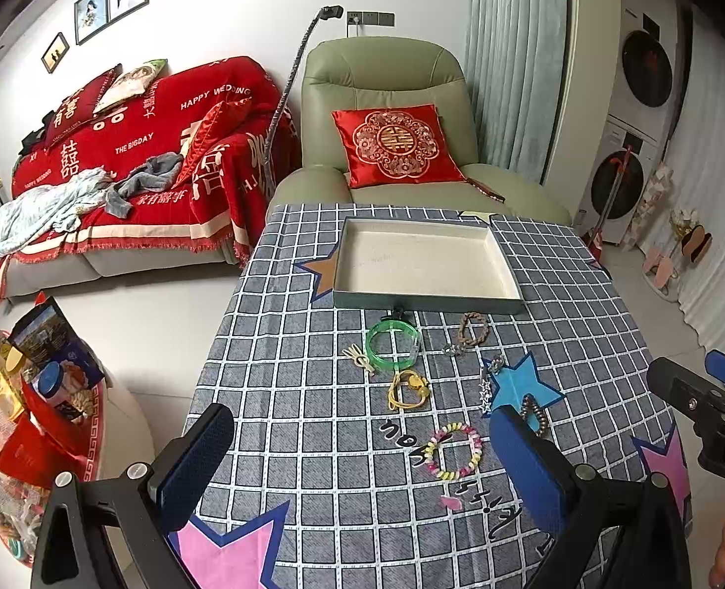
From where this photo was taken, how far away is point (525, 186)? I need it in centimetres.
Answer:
The camera sees point (525, 186) at a depth of 95.1 centimetres.
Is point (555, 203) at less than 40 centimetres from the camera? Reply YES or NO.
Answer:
NO.
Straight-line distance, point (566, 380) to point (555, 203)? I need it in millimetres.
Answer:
The distance of point (566, 380) from point (555, 203) is about 768 millimetres.
